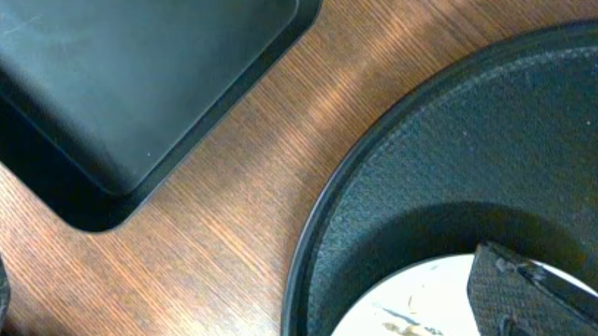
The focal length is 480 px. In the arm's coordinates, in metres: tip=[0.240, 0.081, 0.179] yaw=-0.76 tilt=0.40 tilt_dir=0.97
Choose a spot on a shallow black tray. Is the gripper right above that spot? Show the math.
Shallow black tray: pixel (513, 157)
Spot straight below the gripper: (261, 138)
Error right in the image ≈ 0.145 m
Error up in the image ≈ -0.009 m
Image right, in the arm's axes = (cos(yaw), sin(yaw)) = (cos(-0.76), sin(-0.76)) = (0.725, -0.689)
Image up, in the arm's axes = (-sin(yaw), cos(yaw)) = (0.689, 0.725)
Move = error right × image right + error up × image up = 0.145 × (0.725, -0.689) + (-0.009) × (0.689, 0.725) = (0.099, -0.106) m
Goal = tip + move = (0.240, 0.081) + (0.099, -0.106) = (0.339, -0.025) m
Length of the move = √(0.099² + (-0.106)²) = 0.145 m
Lined up (within 0.02 m)? 0.145 ≥ 0.02, so no
